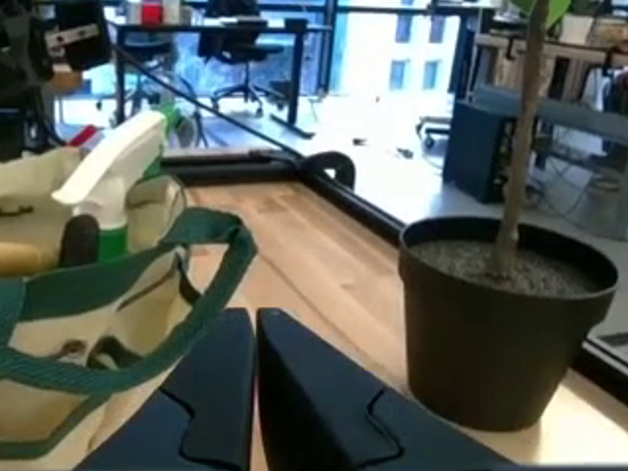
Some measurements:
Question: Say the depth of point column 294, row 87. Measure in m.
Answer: 4.86 m

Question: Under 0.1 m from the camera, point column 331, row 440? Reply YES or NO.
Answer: YES

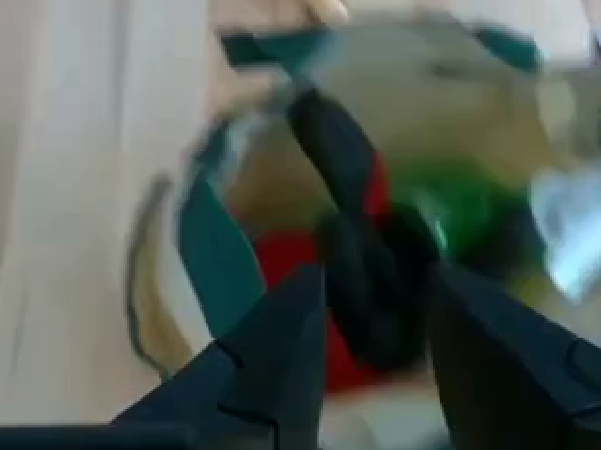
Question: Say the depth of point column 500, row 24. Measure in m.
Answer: 0.44 m

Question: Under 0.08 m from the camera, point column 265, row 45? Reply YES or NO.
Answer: NO

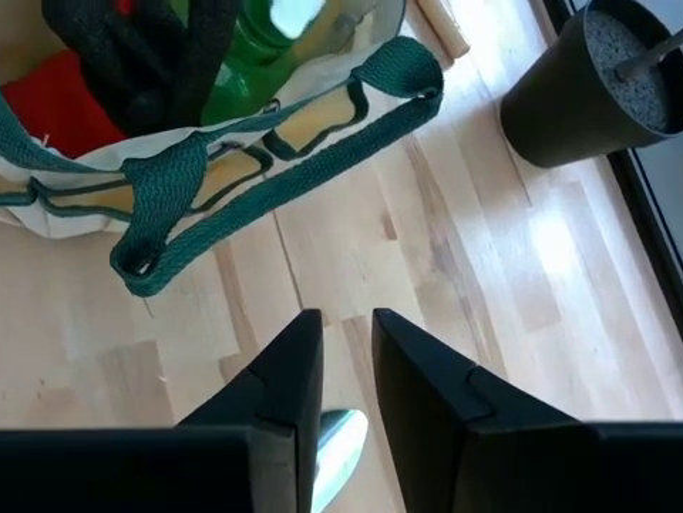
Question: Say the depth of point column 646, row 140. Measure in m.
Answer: 0.34 m

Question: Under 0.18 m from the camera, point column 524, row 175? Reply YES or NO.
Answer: NO

